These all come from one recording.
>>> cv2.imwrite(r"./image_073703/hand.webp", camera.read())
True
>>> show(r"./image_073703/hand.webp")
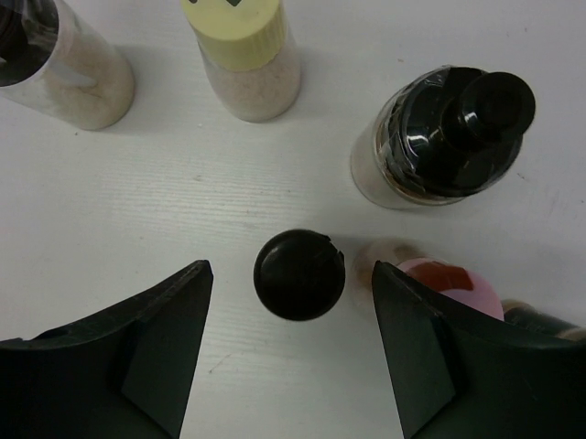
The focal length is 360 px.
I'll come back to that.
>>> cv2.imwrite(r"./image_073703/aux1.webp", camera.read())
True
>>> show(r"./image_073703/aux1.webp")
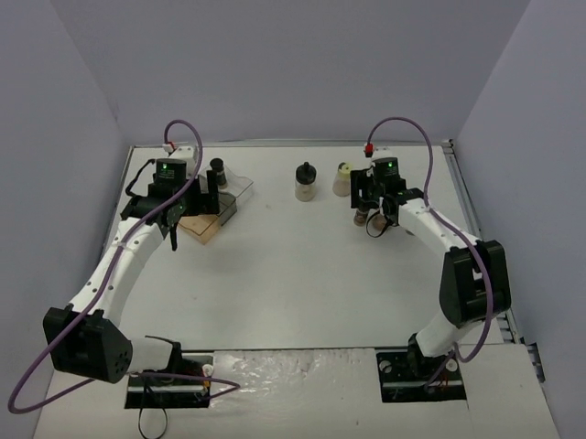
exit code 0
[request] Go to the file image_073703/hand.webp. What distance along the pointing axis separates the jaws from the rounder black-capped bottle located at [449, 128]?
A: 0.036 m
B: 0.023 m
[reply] A
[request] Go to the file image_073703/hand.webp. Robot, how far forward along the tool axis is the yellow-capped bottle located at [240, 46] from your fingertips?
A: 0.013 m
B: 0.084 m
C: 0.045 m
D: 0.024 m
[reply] B
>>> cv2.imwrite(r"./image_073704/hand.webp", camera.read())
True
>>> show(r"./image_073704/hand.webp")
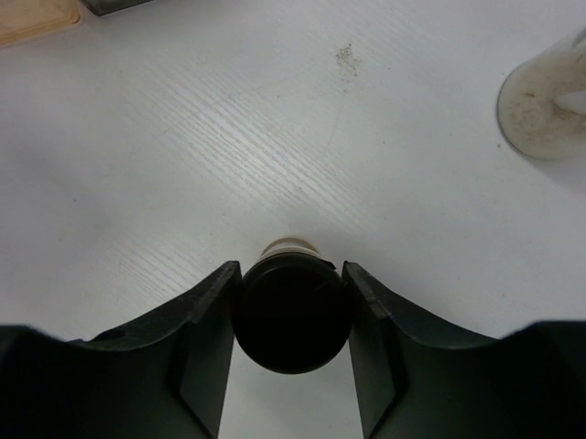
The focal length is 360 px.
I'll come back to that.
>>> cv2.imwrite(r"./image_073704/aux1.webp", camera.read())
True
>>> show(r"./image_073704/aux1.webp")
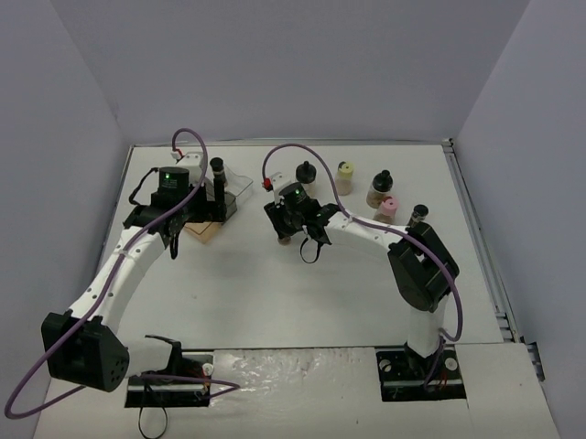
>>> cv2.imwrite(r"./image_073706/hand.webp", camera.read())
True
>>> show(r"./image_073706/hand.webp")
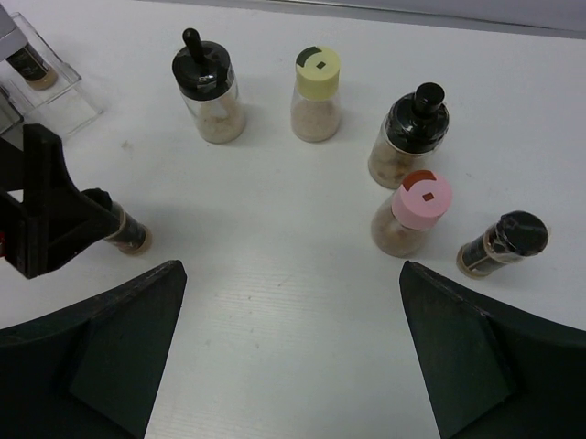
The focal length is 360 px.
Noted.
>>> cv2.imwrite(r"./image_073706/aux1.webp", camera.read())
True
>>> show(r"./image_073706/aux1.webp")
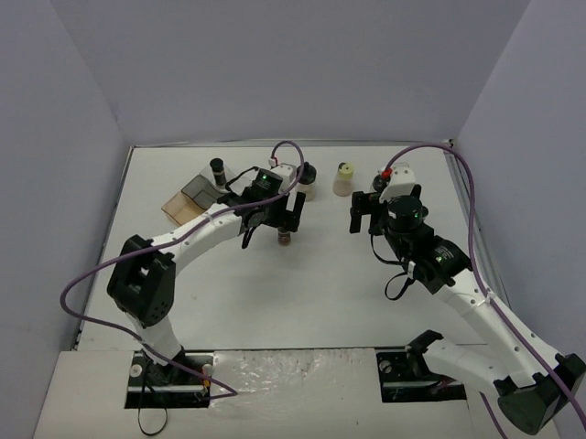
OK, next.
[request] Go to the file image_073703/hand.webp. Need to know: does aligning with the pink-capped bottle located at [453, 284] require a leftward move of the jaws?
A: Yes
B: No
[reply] B
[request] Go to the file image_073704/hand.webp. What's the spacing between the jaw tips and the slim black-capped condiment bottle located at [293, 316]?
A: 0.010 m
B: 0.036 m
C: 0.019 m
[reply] B
